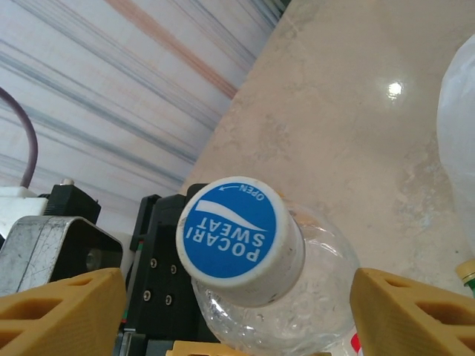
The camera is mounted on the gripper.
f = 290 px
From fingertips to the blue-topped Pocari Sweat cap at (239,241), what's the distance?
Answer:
2.1 cm
